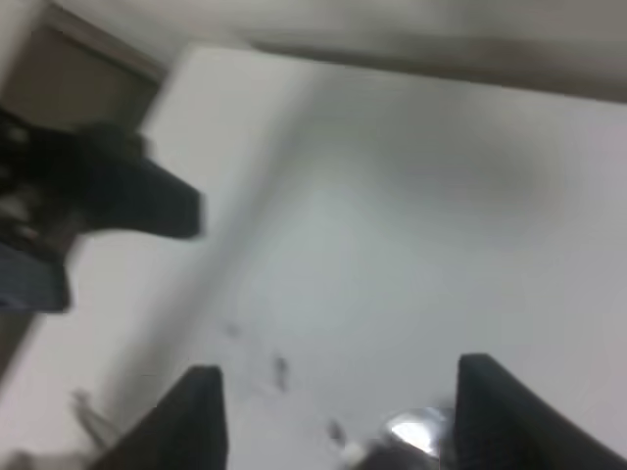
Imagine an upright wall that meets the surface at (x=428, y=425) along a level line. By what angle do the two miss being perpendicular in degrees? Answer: 32
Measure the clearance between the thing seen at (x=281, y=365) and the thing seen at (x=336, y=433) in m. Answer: 0.048
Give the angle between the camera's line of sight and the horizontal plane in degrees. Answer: 34
